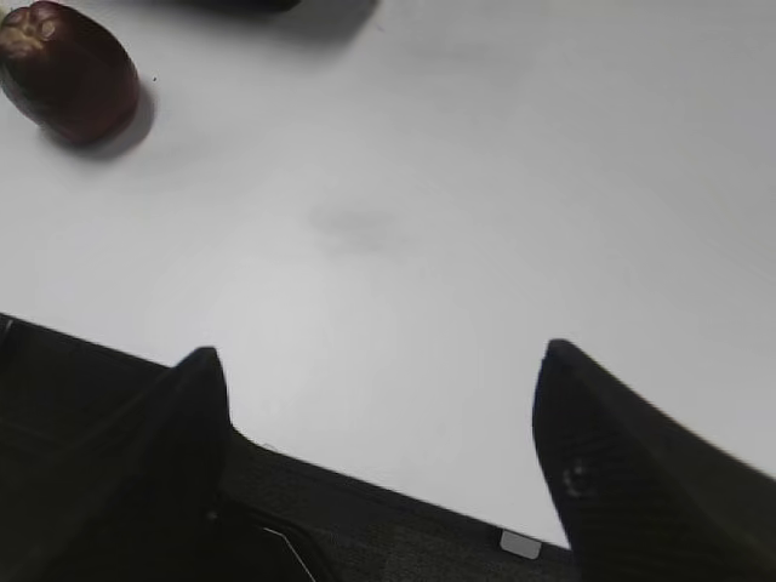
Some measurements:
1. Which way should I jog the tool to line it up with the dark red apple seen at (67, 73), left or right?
left
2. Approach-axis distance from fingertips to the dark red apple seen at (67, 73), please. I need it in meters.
0.264 m
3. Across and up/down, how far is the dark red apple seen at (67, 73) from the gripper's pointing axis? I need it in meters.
left: 0.176 m, up: 0.033 m
